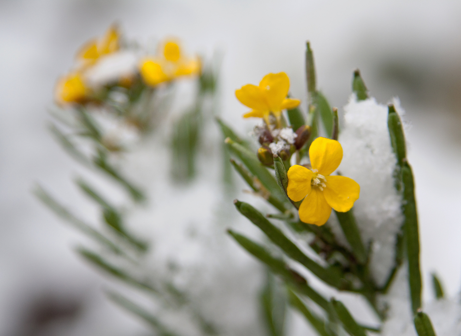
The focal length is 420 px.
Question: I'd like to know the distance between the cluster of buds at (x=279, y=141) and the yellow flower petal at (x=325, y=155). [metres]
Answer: 0.010 metres.

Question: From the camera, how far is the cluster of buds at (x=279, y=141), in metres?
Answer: 0.073 metres.

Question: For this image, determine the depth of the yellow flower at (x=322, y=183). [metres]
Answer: 0.066 metres.

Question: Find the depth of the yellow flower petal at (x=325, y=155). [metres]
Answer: 0.065 metres.

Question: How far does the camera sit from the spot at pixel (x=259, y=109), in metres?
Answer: 0.074 metres.

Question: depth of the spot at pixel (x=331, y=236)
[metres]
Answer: 0.084 metres.

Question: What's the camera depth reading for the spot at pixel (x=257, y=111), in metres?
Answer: 0.074 metres.

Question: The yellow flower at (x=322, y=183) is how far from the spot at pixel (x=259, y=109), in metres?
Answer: 0.018 metres.

